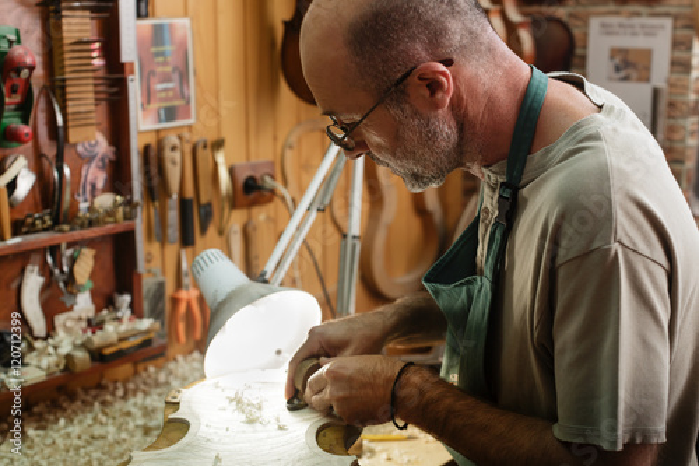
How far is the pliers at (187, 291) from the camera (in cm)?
257.8
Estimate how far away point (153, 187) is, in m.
2.434
